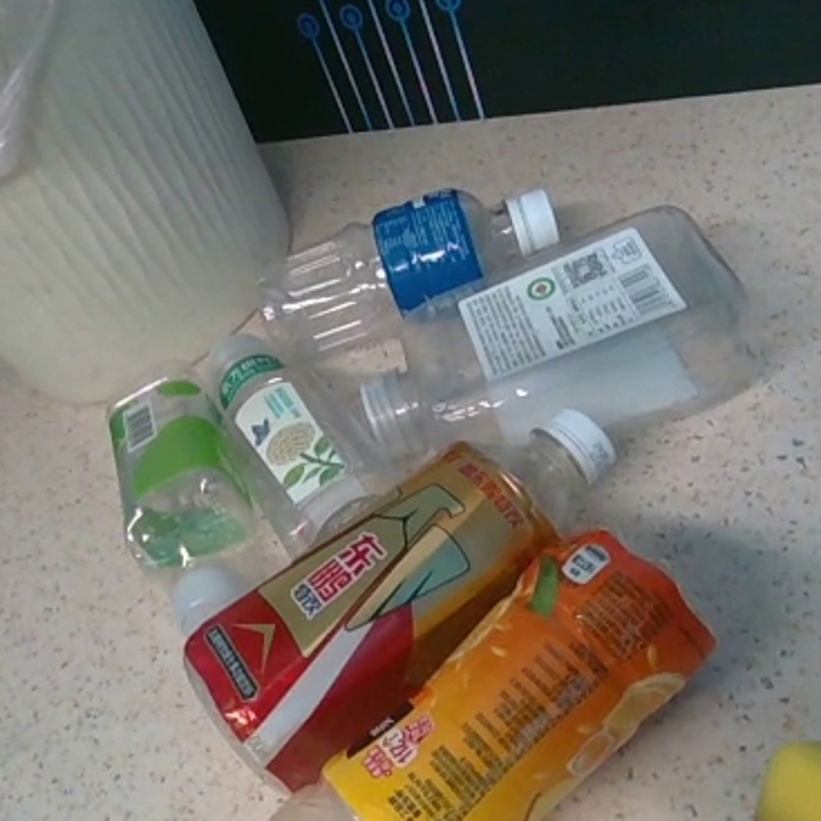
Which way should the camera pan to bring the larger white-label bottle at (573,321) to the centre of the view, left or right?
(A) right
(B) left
A
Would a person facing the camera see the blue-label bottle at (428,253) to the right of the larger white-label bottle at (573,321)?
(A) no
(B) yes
B
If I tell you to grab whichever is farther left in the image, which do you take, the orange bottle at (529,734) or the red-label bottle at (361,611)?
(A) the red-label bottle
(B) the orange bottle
A
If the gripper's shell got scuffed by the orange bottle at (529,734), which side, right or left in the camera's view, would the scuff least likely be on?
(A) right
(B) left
B
